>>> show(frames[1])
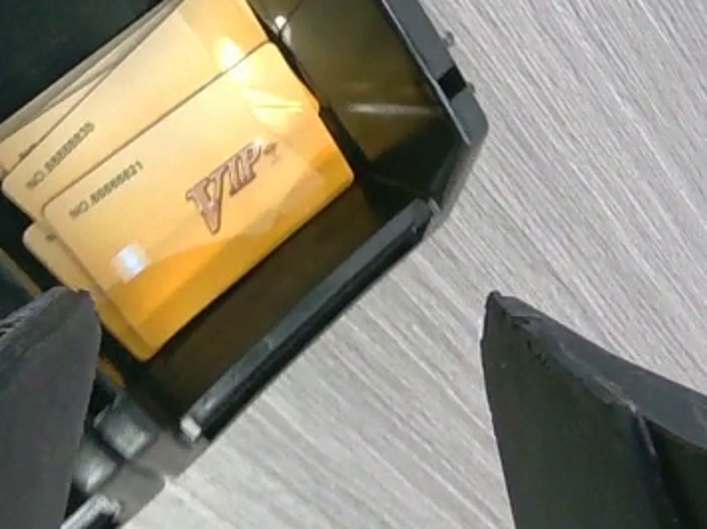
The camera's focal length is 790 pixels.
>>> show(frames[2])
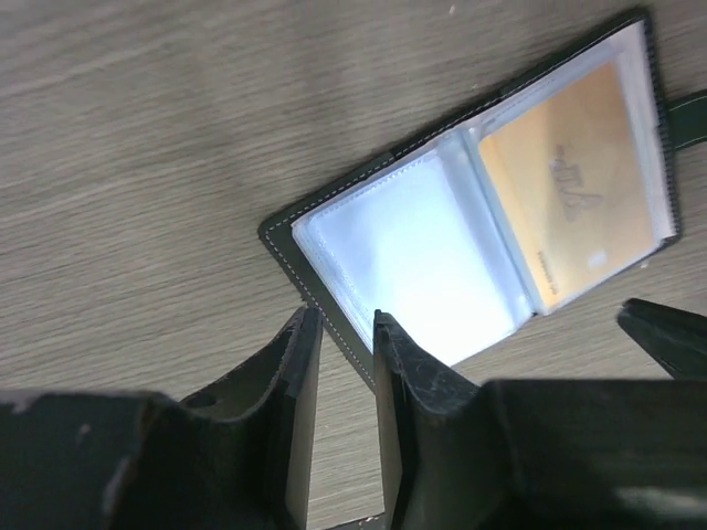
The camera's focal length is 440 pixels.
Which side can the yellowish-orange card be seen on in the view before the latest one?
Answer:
left
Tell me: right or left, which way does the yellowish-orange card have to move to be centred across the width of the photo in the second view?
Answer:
left
